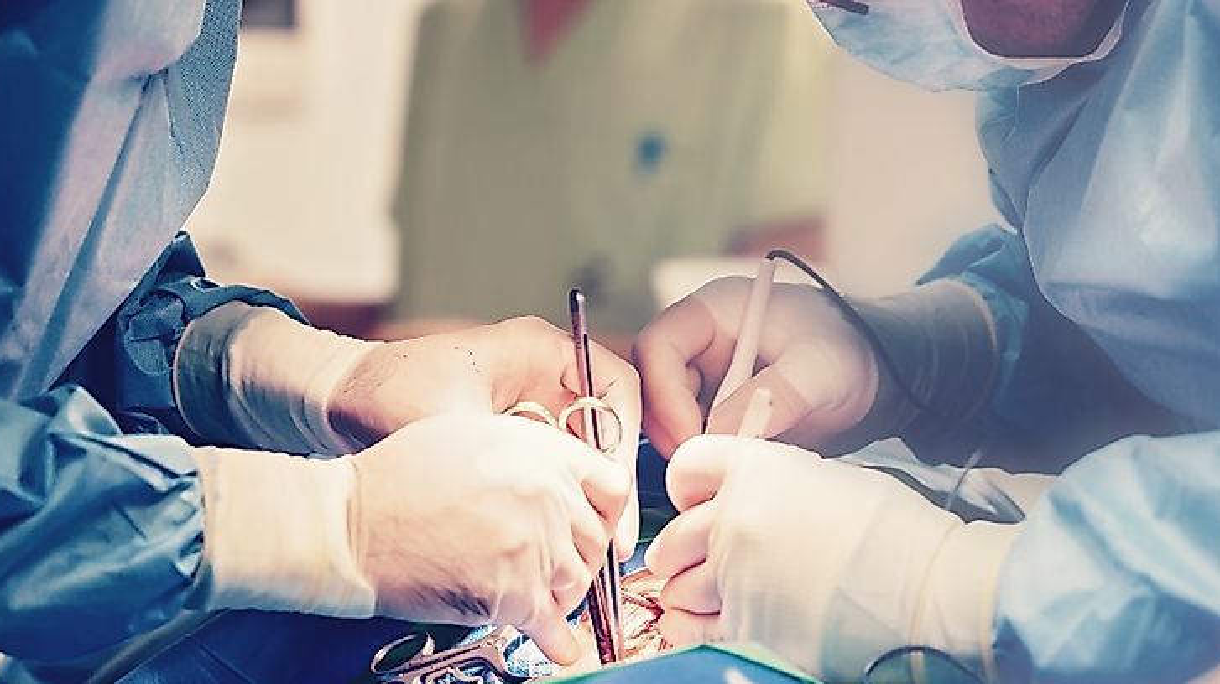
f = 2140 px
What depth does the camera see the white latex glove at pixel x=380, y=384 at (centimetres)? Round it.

approximately 99 cm

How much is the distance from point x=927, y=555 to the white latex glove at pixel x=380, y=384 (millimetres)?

approximately 270 mm

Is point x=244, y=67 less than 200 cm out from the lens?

yes

